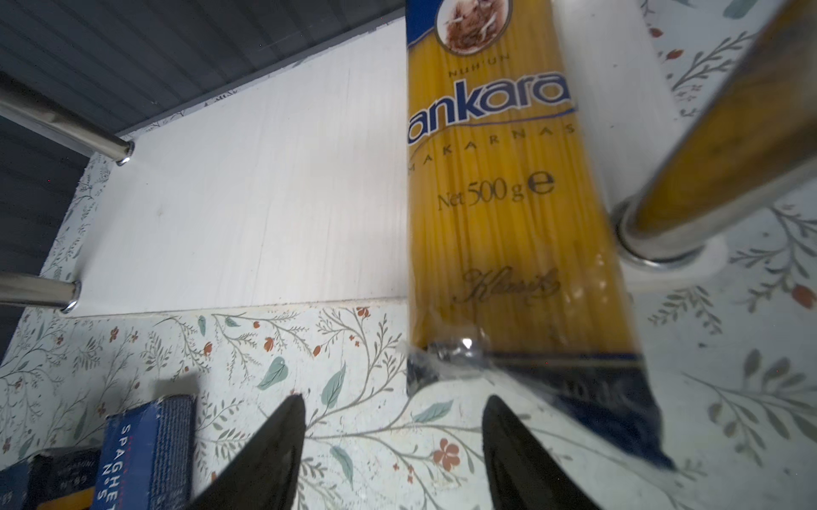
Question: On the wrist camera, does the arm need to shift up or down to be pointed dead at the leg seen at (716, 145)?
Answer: Up.

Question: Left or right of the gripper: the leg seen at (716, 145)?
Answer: Right.

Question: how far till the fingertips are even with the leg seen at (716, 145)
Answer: About 0.9 cm.

